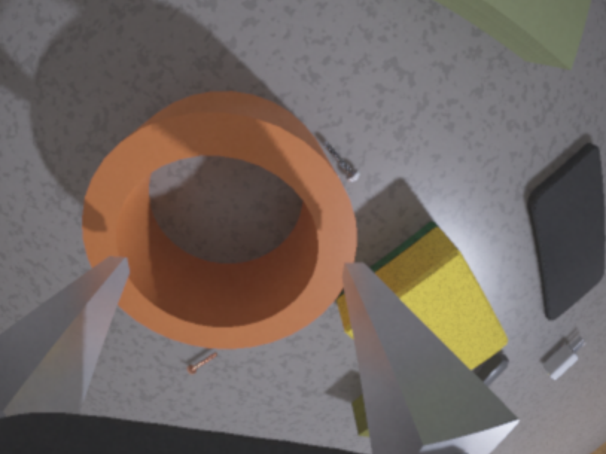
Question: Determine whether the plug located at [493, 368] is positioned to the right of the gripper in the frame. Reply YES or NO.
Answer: YES.

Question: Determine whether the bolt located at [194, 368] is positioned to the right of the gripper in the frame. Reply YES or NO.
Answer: NO.

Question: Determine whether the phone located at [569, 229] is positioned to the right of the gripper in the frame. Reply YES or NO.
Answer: YES.

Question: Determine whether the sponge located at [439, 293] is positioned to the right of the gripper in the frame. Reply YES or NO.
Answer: YES.

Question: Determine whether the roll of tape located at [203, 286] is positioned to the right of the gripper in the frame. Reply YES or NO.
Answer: NO.

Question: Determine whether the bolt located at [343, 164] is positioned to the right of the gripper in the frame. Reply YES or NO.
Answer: YES.

